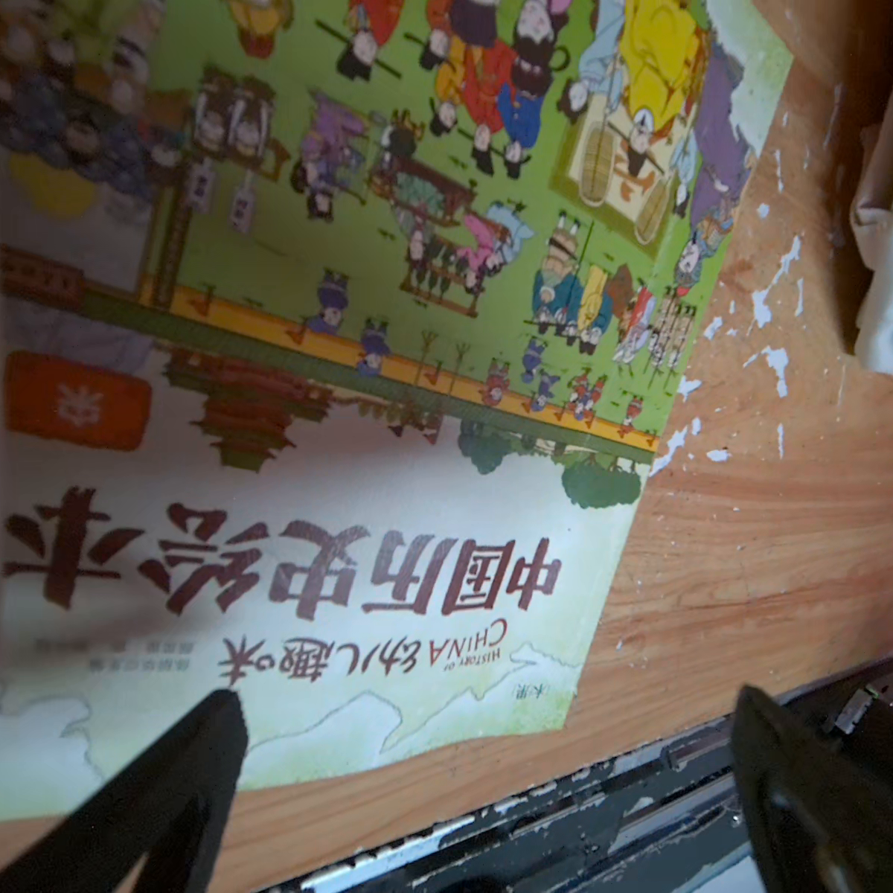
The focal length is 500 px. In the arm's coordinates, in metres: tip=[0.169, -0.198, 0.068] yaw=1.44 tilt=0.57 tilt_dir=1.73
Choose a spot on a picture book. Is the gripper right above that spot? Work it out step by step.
Picture book: pixel (375, 388)
Where the gripper would land: (374, 574)
Error right in the picture ≈ 0.003 m
Error up in the picture ≈ 0.049 m
Picture right, in the arm's axes = (cos(yaw), sin(yaw)) = (cos(1.44), sin(1.44)) = (0.130, 0.991)
Picture up, in the arm's axes = (-sin(yaw), cos(yaw)) = (-0.991, 0.130)
Move = error right × picture right + error up × picture up = 0.003 × (0.130, 0.991) + 0.049 × (-0.991, 0.130) = (-0.048, 0.009) m
New position = tip + move = (0.169, -0.198) + (-0.048, 0.009) = (0.121, -0.189) m
Length of the move = √((-0.048)² + 0.009²) = 0.049 m
Lined up (within 0.02 m)? 0.049 ≥ 0.02, so no
